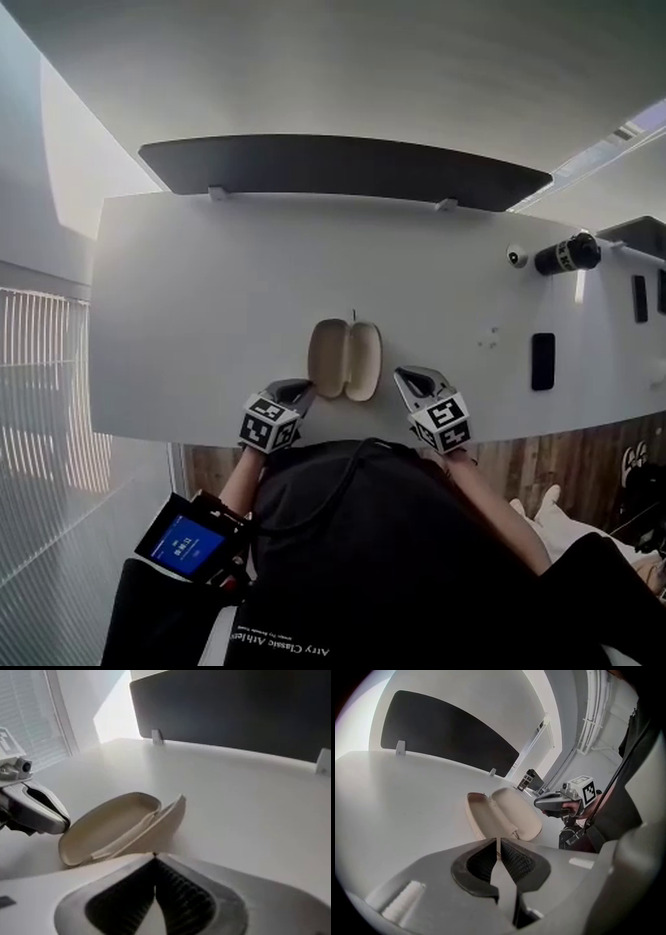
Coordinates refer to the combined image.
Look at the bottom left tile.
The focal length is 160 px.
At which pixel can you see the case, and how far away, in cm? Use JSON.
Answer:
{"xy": [118, 823], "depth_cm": 26.0}

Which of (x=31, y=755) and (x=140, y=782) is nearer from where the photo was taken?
(x=140, y=782)

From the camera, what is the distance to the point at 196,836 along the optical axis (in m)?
0.236

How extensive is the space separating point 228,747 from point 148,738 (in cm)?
33.8

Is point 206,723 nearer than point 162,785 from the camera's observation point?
No

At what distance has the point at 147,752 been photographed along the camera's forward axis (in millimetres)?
534

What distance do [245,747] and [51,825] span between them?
0.456 meters

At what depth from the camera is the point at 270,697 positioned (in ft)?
0.893

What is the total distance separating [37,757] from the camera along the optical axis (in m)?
0.589

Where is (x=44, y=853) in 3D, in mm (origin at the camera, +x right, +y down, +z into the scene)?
(-201, 96, 234)

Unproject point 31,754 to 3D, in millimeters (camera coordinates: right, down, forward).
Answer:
(-609, -193, 563)

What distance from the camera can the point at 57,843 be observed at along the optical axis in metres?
0.251

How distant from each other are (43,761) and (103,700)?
43.9 centimetres

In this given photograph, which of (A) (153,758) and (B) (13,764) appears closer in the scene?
(B) (13,764)

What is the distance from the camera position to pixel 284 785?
0.940 feet

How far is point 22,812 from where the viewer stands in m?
0.169

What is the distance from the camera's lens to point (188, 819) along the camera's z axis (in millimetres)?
266

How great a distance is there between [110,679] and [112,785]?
68.4 centimetres
